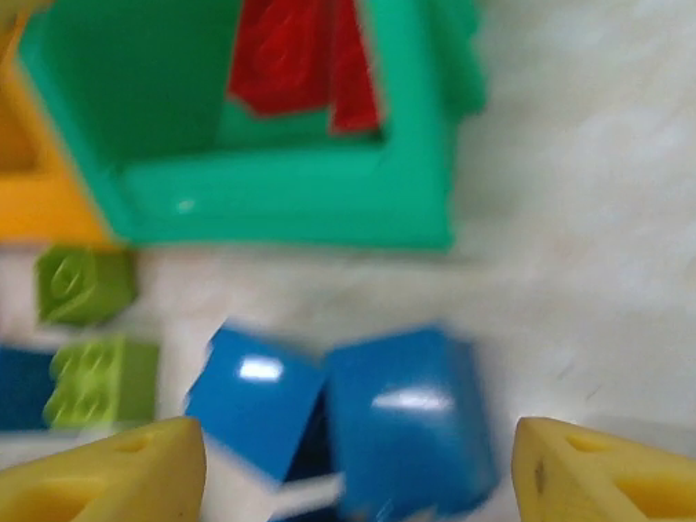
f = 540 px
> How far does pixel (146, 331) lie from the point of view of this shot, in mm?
216 millimeters
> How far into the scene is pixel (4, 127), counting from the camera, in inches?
10.3 inches
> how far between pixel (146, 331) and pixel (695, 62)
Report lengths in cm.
20.7 centimeters
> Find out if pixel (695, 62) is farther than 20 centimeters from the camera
no
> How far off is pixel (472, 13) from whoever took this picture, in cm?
18.0 centimeters
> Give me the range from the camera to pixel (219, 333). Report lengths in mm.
158 millimeters
